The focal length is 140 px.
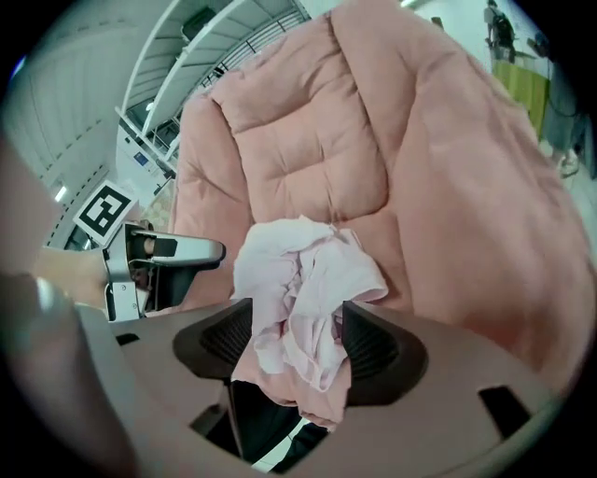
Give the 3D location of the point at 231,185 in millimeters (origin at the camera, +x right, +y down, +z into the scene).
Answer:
(-177, -134, 349)

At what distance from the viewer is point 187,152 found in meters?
0.30

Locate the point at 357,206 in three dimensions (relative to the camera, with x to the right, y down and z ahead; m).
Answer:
(0.128, -0.060, 0.284)

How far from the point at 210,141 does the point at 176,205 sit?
199mm

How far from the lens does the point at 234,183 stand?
0.35 m

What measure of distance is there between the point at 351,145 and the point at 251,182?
0.872ft

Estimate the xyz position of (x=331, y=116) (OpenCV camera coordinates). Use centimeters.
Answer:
(7.0, -24.2, 23.3)

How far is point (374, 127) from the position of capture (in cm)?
20.3

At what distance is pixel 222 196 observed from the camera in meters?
0.34

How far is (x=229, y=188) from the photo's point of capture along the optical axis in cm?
34.8

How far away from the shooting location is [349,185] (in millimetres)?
268

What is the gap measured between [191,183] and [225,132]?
0.18m

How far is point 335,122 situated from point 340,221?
21.3 cm

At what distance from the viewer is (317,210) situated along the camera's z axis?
0.32 m

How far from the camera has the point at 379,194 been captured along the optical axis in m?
0.26

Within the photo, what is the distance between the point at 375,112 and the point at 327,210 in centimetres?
21.6

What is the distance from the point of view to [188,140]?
0.30 meters

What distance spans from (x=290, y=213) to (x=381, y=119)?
0.894ft
